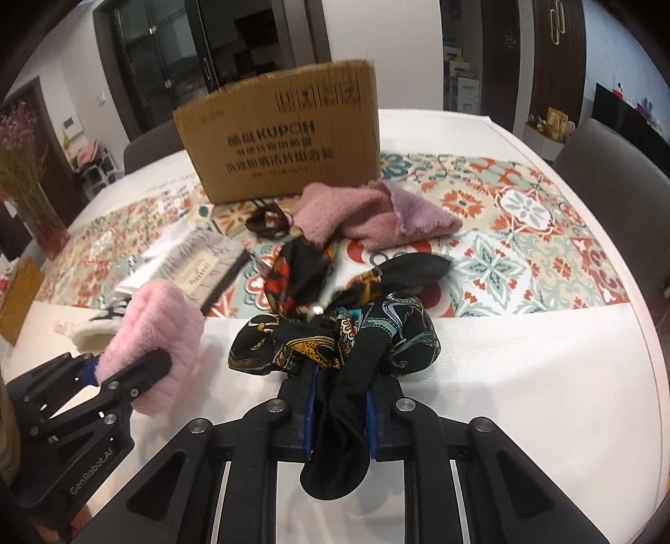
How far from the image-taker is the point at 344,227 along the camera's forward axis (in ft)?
0.757

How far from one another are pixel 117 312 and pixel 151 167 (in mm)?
723

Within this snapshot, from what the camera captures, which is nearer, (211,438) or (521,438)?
(211,438)

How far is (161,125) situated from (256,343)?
37.50 inches

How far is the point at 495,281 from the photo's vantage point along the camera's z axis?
193 millimetres

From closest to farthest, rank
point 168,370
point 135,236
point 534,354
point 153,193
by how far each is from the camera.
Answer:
1. point 168,370
2. point 534,354
3. point 135,236
4. point 153,193

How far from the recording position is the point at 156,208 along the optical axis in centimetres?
37.8

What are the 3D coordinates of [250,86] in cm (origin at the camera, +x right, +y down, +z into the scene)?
(-8.8, -20.0, 18.7)

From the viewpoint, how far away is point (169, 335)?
0.132 m

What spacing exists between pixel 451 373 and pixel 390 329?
0.076 metres

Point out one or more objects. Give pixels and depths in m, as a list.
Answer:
- dark patterned scarf [302, 268]: 0.197 m

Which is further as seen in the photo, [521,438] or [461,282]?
[461,282]

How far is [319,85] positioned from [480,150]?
0.322m

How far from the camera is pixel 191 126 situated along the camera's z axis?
0.723ft

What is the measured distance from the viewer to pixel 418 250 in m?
0.224

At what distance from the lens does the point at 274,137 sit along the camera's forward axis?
0.237m

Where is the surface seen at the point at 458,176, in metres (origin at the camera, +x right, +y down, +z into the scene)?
(0.162, -0.152, 0.301)

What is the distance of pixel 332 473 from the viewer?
80 mm
